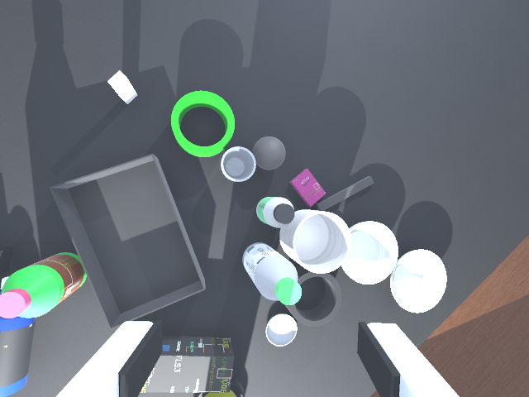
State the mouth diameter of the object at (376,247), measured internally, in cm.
11
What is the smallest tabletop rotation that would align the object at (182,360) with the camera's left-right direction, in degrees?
8
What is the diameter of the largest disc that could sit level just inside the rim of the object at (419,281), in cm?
12
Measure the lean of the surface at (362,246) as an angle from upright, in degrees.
90
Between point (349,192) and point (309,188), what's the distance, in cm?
8
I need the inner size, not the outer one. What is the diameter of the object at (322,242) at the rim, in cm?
9
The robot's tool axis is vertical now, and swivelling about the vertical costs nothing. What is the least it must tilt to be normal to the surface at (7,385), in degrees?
40
